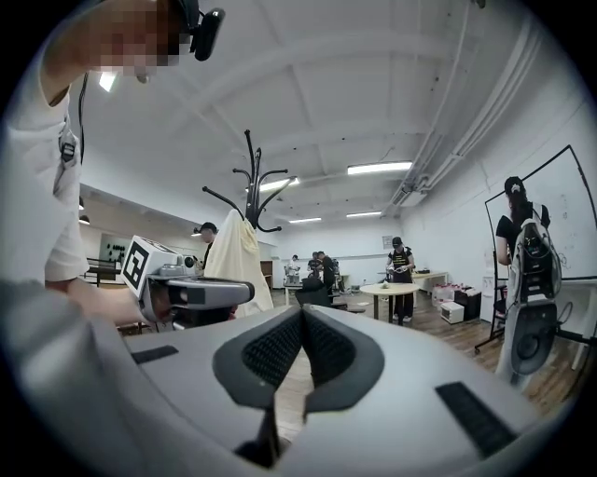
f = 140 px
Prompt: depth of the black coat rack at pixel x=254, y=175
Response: I'd estimate 0.58 metres.

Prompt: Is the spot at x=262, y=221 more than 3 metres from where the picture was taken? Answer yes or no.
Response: Yes

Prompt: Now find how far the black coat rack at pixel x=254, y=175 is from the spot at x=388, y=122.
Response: Best guess: 3.01 metres.

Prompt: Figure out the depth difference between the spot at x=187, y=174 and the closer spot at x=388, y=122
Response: It's 0.64 metres farther away.

